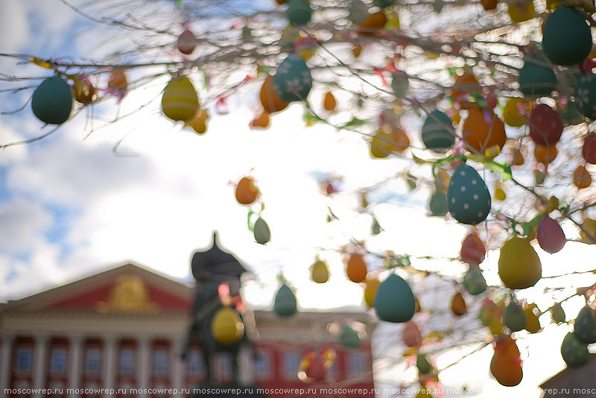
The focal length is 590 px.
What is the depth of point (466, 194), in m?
2.51
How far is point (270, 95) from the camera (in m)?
3.35
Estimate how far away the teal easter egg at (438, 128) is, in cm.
330.9
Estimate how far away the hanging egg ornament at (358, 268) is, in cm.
421.1
